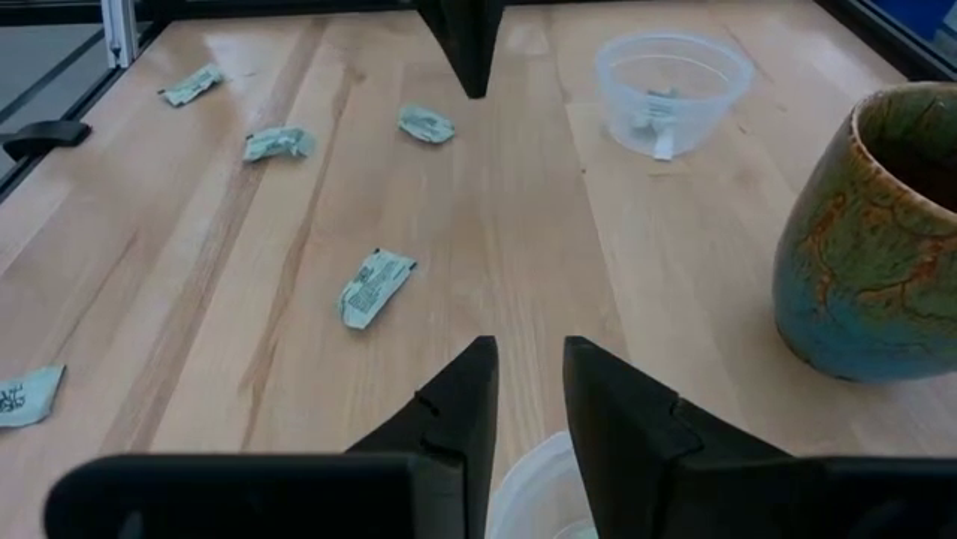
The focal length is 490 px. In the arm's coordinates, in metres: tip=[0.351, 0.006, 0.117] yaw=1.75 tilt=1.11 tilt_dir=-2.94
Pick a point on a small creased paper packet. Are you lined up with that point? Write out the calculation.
Small creased paper packet: pixel (383, 274)
Where the gripper would land if lowered vertically: (522, 478)
Offset right in the image: about -0.072 m
Offset up in the image: about 0.132 m
Image right, in the arm's axes = (cos(yaw), sin(yaw)) = (cos(1.75), sin(1.75)) = (-0.178, 0.984)
Image up, in the arm's axes = (-sin(yaw), cos(yaw)) = (-0.984, -0.178)
Move = offset right * image right + offset up * image up = -0.072 * (-0.178, 0.984) + 0.132 * (-0.984, -0.178) = (-0.117, -0.094) m
Goal = tip + move = (0.351, 0.006) + (-0.117, -0.094) = (0.234, -0.088) m
Distance to move = sqrt((-0.117)^2 + (-0.094)^2) = 0.150 m
Lined up (within 0.02 m)? 0.150 >= 0.02, so no
